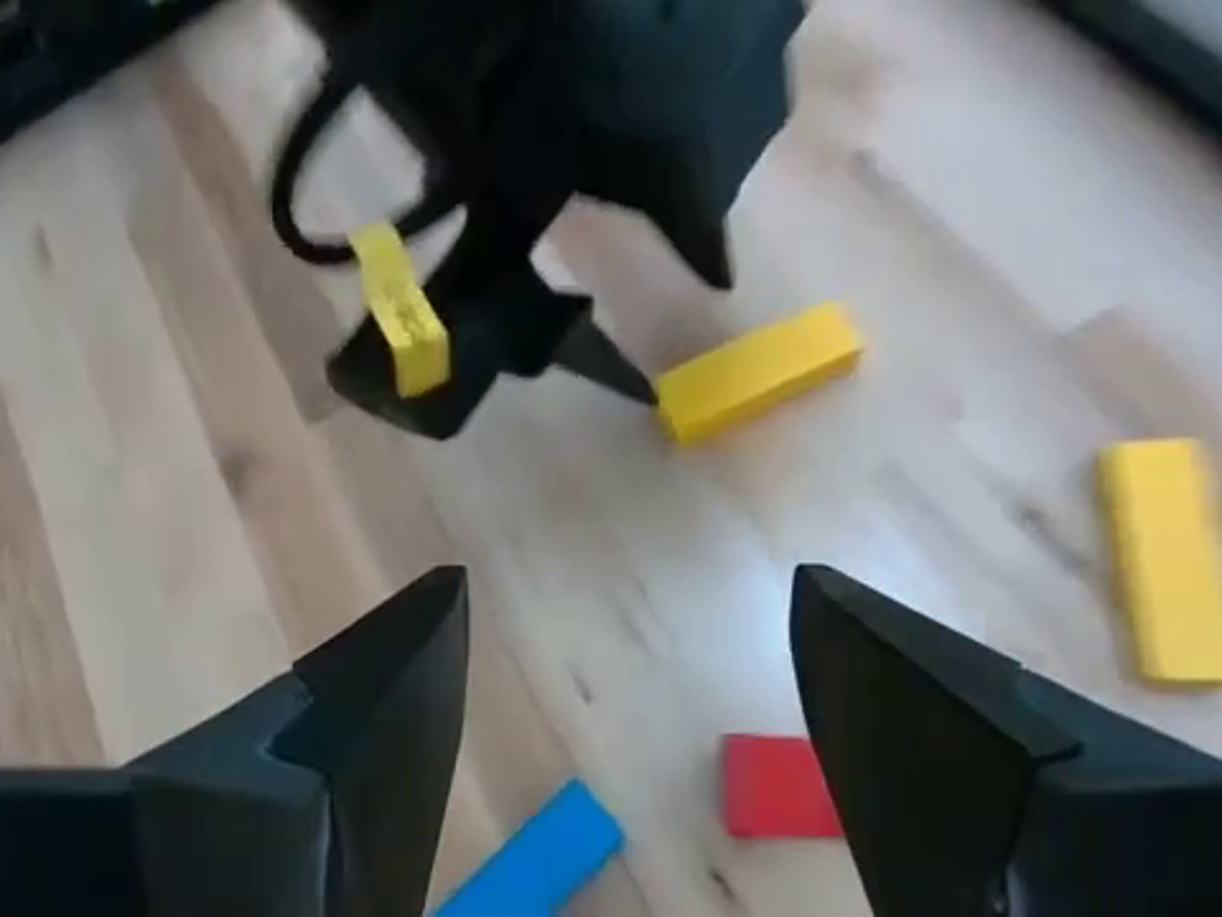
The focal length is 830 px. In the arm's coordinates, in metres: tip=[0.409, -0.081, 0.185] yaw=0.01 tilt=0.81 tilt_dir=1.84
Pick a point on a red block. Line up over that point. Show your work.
Red block: at (780, 783)
Spot straight below the gripper: (721, 732)
Gap right in the picture: about 0.016 m
Gap up in the picture: about -0.015 m
Picture right, in the arm's axes = (cos(yaw), sin(yaw)) = (cos(0.01), sin(0.01)) = (1.000, 0.010)
Picture up, in the arm's axes = (-sin(yaw), cos(yaw)) = (-0.010, 1.000)
Move = gap right * picture right + gap up * picture up = 0.016 * (1.000, 0.010) + (-0.015) * (-0.010, 1.000) = (0.016, -0.015) m
New position = tip + move = (0.409, -0.081) + (0.016, -0.015) = (0.425, -0.096) m
Distance to move = sqrt(0.016^2 + (-0.015)^2) = 0.022 m
Lined up before the move (within 0.02 m)? 0.022 >= 0.02, so no
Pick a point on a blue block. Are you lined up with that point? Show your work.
Blue block: at (525, 854)
Spot straight below the gripper: (721, 732)
Gap right in the picture: about -0.065 m
Gap up in the picture: about -0.035 m
Picture right, in the arm's axes = (cos(yaw), sin(yaw)) = (cos(0.01), sin(0.01)) = (1.000, 0.010)
Picture up, in the arm's axes = (-sin(yaw), cos(yaw)) = (-0.010, 1.000)
Move = gap right * picture right + gap up * picture up = -0.065 * (1.000, 0.010) + (-0.035) * (-0.010, 1.000) = (-0.065, -0.036) m
New position = tip + move = (0.409, -0.081) + (-0.065, -0.036) = (0.344, -0.117) m
Distance to move = sqrt((-0.065)^2 + (-0.036)^2) = 0.074 m
Lined up (within 0.02 m)? 0.074 >= 0.02, so no
